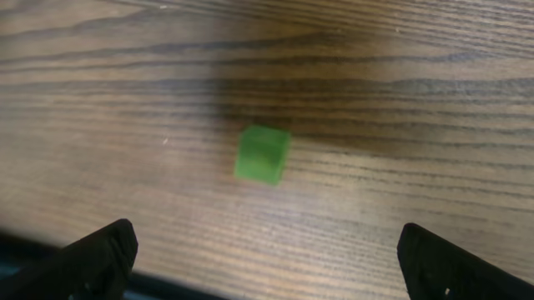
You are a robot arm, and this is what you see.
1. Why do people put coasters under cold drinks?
Coasters catch the condensation so it doesn't leave water marks on the furniture.
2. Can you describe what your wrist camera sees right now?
I see a brown wooden surface with dark grain lines, and a small green block resting on it. The dark tips of my gripper show at the lower left and lower right, and there is a dark edge in the lower-left corner.
3. Tool tip moves 10 centimeters along its heading. Still short of the small green cube at pixel (263,154) afterwards? Return a boolean.
false
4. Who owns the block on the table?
I can't tell from the photo.
5. how much to move the arm left or right and up or down so it lines up with the small green cube at pixel (263,154)
left by 0.3 centimeters, up by 0.2 centimeters
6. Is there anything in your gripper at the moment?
No, it's empty.
